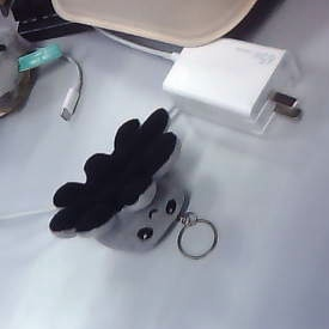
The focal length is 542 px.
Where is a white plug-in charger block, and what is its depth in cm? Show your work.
Position in the image: (228, 80)
Opposite edges: (226, 127), (244, 42)
Span in pixels = sqrt((244 - 226)^2 + (127 - 42)^2) = 87 px
Actual span: about 5.0 cm
Depth = focal length * actual span / span in pixels = 542 * 5.0 / 87 = 31.1 cm
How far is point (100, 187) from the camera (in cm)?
32.2
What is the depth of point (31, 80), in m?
0.46
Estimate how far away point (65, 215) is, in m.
0.31
